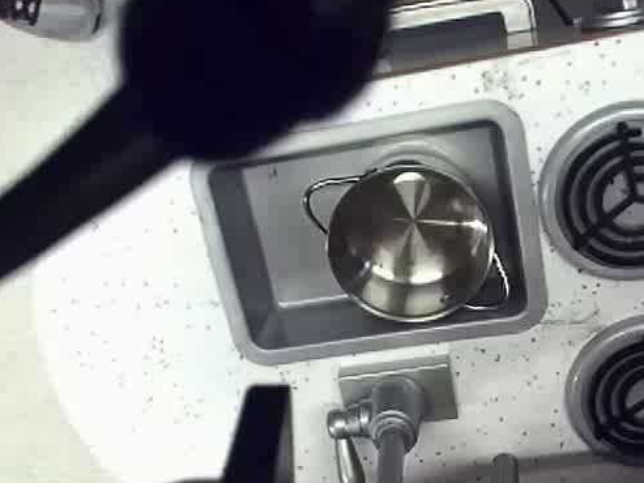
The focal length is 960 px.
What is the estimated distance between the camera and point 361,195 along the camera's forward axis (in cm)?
74.2

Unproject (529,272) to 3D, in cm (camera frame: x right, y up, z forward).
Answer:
(15.8, -2.3, 71.8)

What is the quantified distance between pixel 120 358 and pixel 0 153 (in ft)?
2.327

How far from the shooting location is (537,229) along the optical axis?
71.0 centimetres

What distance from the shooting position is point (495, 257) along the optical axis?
734 millimetres

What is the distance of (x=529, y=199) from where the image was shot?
2.311 ft

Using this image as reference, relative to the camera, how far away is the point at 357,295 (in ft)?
2.512

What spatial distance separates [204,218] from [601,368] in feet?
1.087

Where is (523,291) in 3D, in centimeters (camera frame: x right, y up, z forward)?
(15.5, -3.9, 72.9)

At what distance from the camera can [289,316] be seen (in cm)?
79.8

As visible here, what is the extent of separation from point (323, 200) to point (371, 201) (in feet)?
0.145

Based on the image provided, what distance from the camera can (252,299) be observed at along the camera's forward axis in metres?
0.781

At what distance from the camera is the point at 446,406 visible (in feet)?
2.544

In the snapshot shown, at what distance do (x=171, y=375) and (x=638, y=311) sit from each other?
1.263 ft

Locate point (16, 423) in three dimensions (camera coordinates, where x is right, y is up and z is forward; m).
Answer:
(-0.462, -0.279, 1.479)

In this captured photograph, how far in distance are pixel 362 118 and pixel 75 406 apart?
36.2cm

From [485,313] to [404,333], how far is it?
0.216ft

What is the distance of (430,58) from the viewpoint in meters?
0.719
